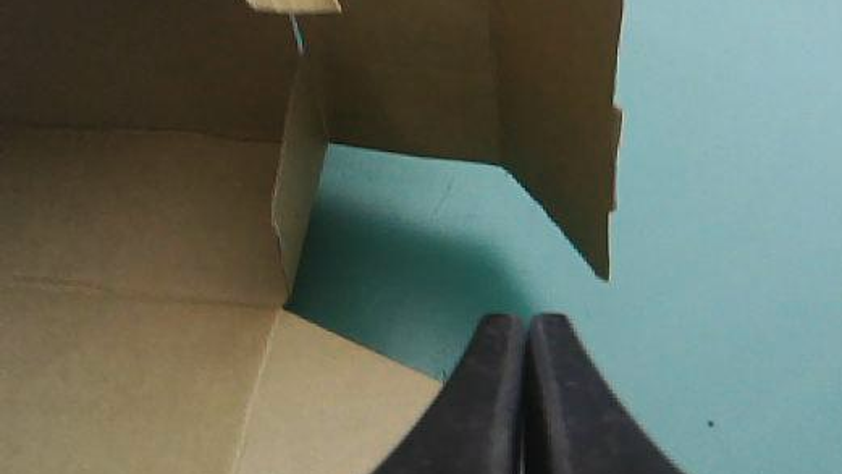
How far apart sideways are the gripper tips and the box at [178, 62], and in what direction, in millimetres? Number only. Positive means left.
172
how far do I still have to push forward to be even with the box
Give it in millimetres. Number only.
292
